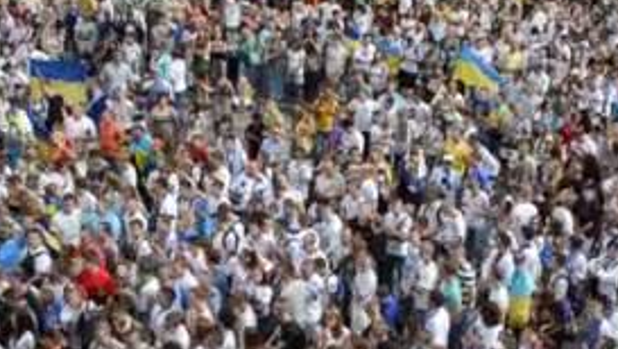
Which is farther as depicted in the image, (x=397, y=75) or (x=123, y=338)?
(x=397, y=75)

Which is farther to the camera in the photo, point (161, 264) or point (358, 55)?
point (358, 55)

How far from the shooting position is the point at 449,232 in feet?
42.7

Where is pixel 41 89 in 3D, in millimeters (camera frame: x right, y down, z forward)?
(-3944, -1244, 17220)

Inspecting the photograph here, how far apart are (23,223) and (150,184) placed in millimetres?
1921

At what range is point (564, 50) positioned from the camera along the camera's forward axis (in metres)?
20.6

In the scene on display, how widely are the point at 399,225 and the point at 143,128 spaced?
4.80m

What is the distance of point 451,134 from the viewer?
16153mm

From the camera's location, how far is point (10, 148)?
54.1 ft

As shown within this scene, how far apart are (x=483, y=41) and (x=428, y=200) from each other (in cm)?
748

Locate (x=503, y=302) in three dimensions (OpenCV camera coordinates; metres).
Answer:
(1.97, 1.29, 11.27)

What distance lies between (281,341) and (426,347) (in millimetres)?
1484

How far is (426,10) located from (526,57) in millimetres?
3546

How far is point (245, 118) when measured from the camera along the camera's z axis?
18.7m

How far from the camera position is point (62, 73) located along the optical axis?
644 inches

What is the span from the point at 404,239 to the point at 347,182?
1.57m

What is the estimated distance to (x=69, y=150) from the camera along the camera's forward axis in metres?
15.7

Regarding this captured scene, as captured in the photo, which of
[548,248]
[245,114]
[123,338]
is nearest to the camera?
[123,338]

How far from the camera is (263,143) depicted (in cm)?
1596

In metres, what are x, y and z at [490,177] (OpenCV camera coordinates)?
(2.45, 0.04, 15.19)

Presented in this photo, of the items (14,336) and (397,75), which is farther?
(397,75)

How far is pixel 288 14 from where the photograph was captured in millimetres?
22581

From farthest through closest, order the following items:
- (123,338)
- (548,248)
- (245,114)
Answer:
(245,114), (548,248), (123,338)
